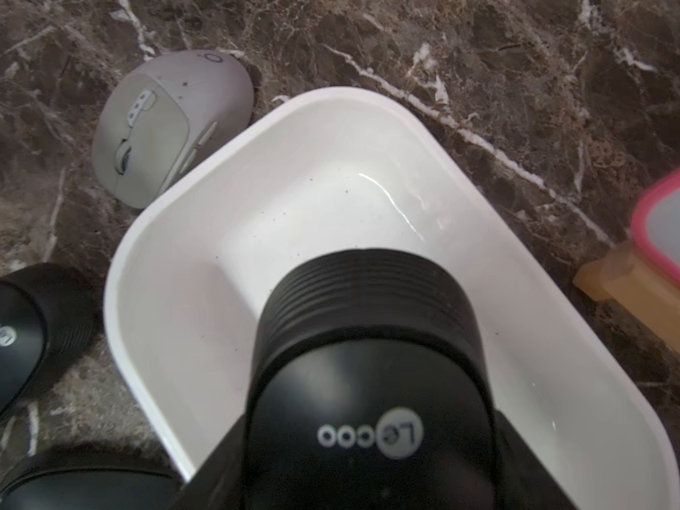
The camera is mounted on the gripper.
- camera range to the white storage box near (165, 303): 0.183 m
- more distant of the black Lecoo mouse near (371, 381) / point (227, 339): Point (227, 339)
- farther object (point (646, 419) | point (611, 168)): Point (611, 168)
- point (662, 13) depth estimate: 0.226 m
- point (662, 13) → the white storage box near (165, 303) length: 0.378 m
- camera depth of point (406, 13): 0.235 m
